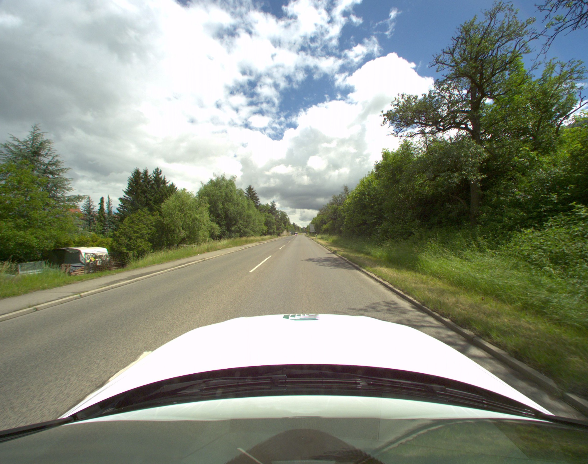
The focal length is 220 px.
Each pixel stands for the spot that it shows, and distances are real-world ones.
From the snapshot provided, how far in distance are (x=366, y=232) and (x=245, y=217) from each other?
2352 cm

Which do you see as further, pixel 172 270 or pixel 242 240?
pixel 242 240

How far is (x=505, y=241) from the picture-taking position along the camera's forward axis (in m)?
7.74

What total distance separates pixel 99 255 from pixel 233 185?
25473mm

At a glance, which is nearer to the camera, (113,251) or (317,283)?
(317,283)

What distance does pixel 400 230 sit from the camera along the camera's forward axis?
47.0 ft

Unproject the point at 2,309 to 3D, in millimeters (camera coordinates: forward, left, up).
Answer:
(5209, 7004, -1835)

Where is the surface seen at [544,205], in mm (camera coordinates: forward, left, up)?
(7628, -8553, 857)

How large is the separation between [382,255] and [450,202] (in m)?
6.58

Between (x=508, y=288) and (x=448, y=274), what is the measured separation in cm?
190

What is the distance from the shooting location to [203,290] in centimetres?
599

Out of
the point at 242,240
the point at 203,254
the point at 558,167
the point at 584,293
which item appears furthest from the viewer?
the point at 242,240

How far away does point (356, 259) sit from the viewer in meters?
10.2

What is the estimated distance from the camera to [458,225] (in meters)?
12.4

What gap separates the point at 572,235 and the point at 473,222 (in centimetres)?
578

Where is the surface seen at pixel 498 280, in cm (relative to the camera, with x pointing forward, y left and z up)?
(512, -468, -115)

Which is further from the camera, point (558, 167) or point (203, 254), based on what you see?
point (203, 254)

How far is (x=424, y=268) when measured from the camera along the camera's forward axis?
315 inches

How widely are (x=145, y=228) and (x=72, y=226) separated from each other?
5.68 m

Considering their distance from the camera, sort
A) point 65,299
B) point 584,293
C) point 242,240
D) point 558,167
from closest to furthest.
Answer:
point 584,293 < point 65,299 < point 558,167 < point 242,240

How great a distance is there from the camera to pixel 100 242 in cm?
2412

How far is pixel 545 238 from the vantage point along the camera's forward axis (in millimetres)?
6246

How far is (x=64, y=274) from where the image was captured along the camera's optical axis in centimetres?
831
